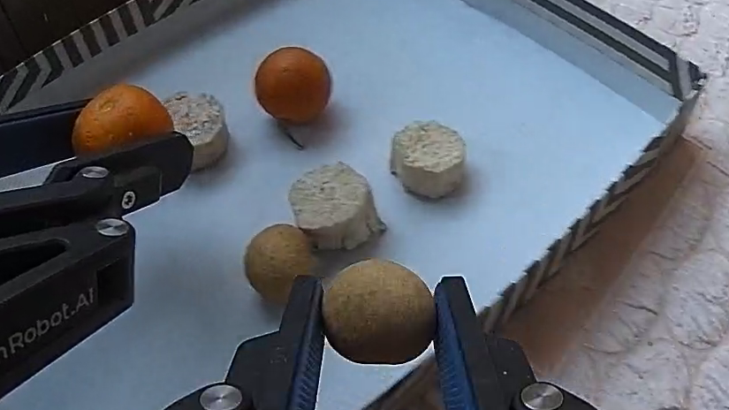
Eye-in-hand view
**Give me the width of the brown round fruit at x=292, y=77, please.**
3.1 centimetres

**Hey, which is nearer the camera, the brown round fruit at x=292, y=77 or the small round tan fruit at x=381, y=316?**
the small round tan fruit

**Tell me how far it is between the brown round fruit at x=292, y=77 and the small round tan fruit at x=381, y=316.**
12.8 centimetres

